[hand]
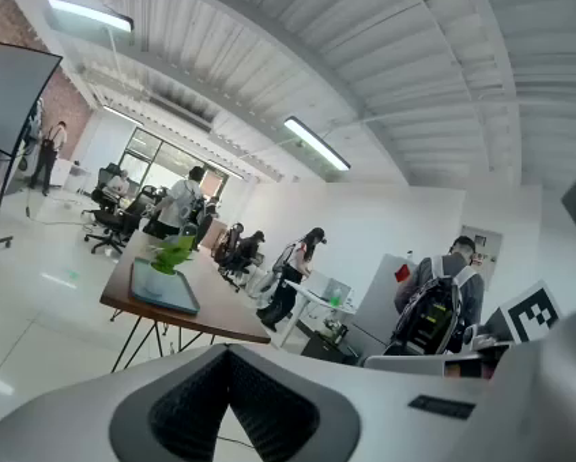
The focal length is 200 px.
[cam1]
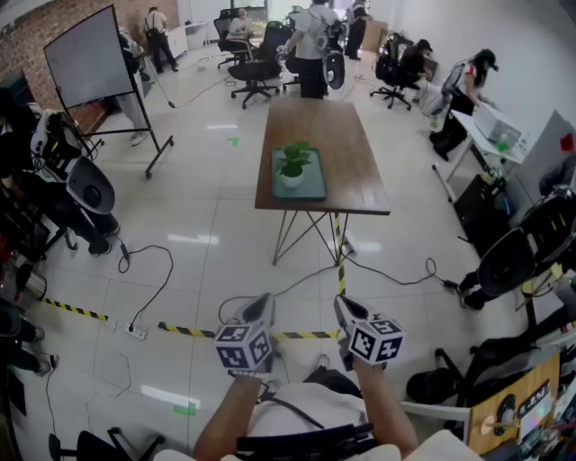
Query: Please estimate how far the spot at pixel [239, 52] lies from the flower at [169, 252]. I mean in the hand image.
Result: Best guess: 8.8 feet.
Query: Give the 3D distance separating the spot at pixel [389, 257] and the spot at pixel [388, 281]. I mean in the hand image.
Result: About 0.8 feet, straight-line.
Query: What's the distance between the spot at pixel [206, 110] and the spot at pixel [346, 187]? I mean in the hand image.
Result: Somewhere around 10.7 feet.
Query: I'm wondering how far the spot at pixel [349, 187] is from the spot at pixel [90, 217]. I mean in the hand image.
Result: Approximately 17.0 feet.
